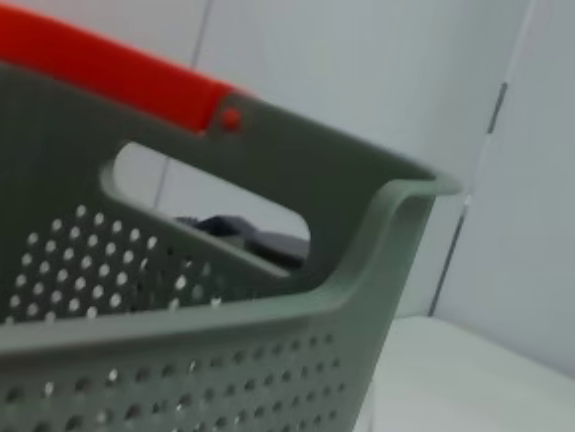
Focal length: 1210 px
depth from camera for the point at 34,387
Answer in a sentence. The photo places the point at 34,387 at a depth of 278 millimeters.
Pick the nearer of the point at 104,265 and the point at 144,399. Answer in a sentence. Between the point at 104,265 and the point at 144,399, the lens is nearest to the point at 144,399.
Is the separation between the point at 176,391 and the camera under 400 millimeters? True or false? True.
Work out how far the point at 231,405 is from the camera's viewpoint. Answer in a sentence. The point at 231,405 sits 349 millimeters from the camera.
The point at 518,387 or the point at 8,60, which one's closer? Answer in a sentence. Between the point at 8,60 and the point at 518,387, the one more in the foreground is the point at 8,60.
